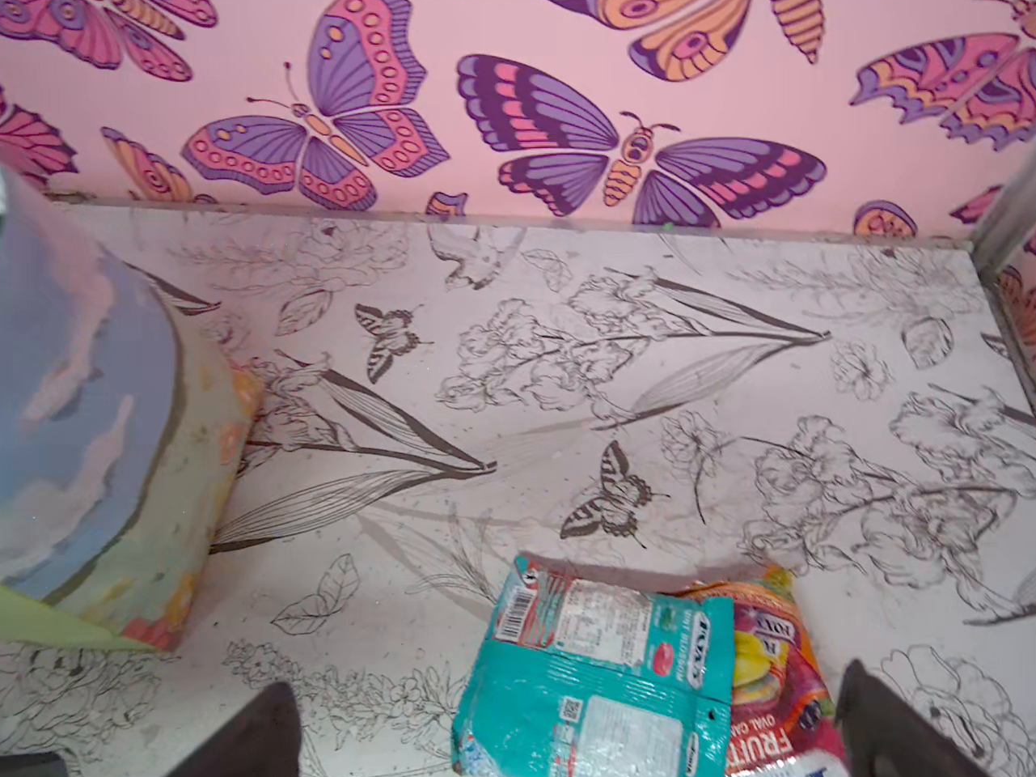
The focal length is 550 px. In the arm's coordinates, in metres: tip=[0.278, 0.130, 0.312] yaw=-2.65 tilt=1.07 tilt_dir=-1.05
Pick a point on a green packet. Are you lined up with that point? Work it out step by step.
Green packet: at (595, 713)
Where the gripper would land if lowered straight down: (587, 776)
Offset right in the picture ≈ 0.005 m
Offset up in the picture ≈ 0.029 m
Picture right, in the arm's axes = (cos(yaw), sin(yaw)) = (cos(-2.65), sin(-2.65)) = (-0.882, -0.472)
Picture up, in the arm's axes = (-sin(yaw), cos(yaw)) = (0.472, -0.882)
Move = offset right × picture right + offset up × picture up = 0.005 × (-0.882, -0.472) + 0.029 × (0.472, -0.882) = (0.009, -0.028) m
Goal = tip + move = (0.278, 0.130) + (0.009, -0.028) = (0.287, 0.102) m
Length of the move = √(0.009² + (-0.028)²) = 0.029 m
Lined up (within 0.02 m)? 0.029 ≥ 0.02, so no
